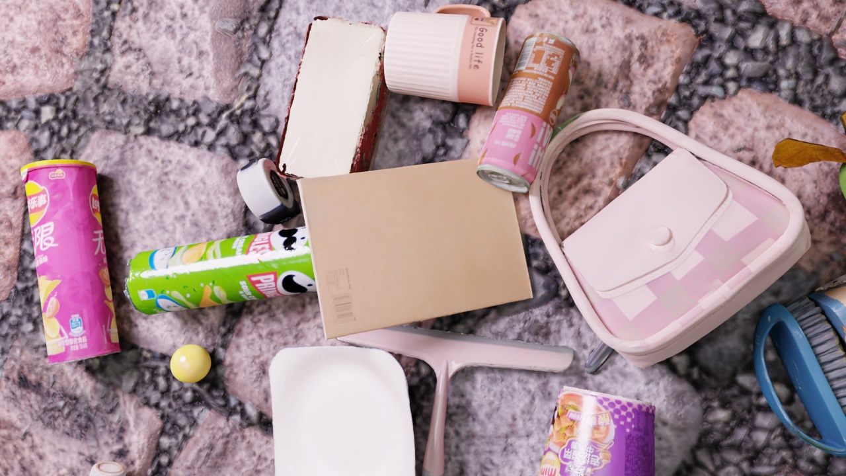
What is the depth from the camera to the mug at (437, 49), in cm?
60.4
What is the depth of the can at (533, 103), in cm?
58.6
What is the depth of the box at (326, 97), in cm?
61.4
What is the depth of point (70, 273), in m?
0.62
